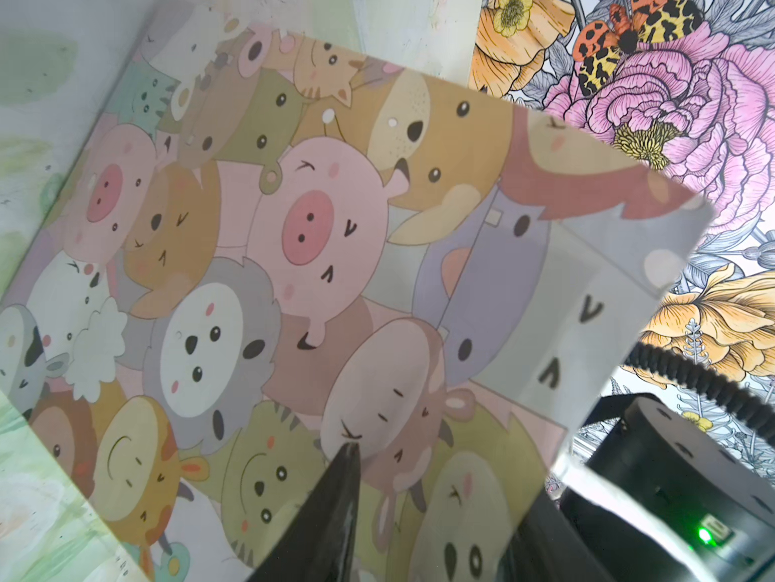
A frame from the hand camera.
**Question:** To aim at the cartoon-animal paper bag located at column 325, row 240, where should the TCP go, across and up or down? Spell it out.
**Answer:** left three centimetres, up five centimetres

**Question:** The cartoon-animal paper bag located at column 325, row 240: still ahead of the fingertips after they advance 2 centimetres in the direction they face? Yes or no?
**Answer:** yes

